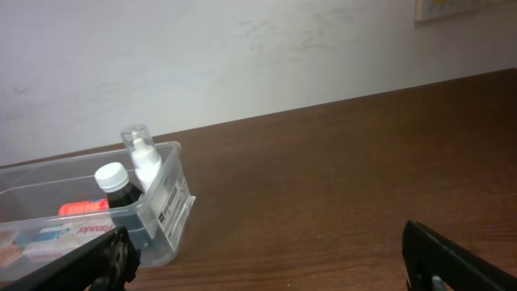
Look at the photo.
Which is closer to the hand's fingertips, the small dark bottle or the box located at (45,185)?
small dark bottle
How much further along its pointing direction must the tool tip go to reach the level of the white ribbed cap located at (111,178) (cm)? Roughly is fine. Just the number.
17
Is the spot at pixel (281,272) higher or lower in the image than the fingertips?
lower
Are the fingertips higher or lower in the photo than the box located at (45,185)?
lower
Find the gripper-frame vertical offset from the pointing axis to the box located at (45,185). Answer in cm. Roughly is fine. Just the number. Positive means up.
-13
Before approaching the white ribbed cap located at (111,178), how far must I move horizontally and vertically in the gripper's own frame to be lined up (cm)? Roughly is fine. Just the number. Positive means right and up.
[-16, -8]
